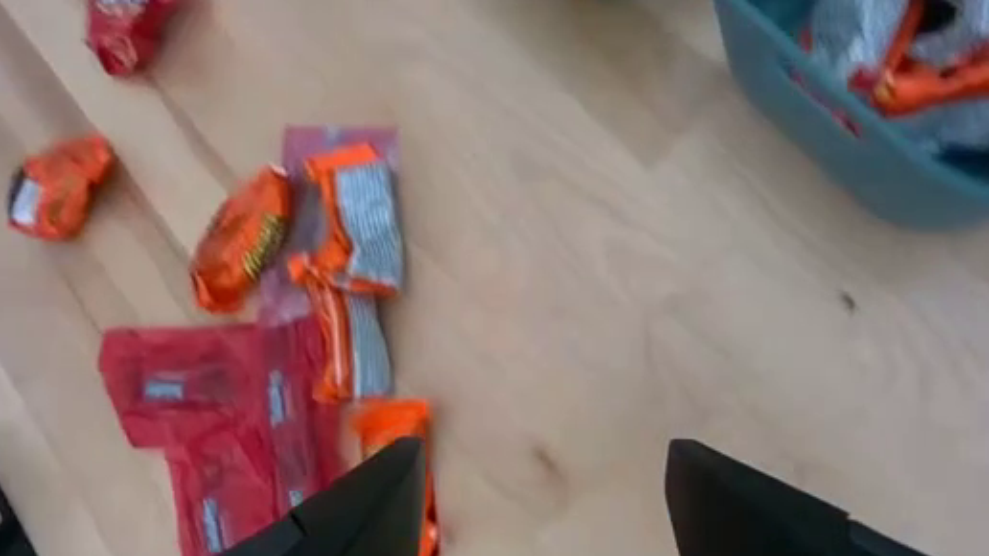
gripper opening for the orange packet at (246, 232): 3 centimetres.
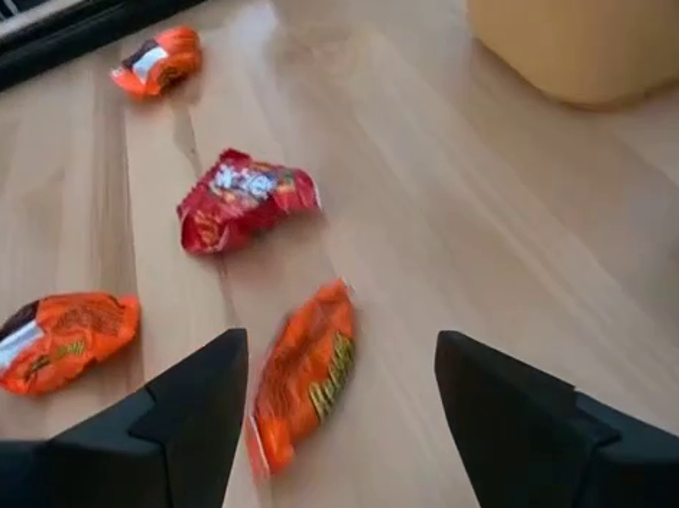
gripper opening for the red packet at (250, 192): 7 centimetres.
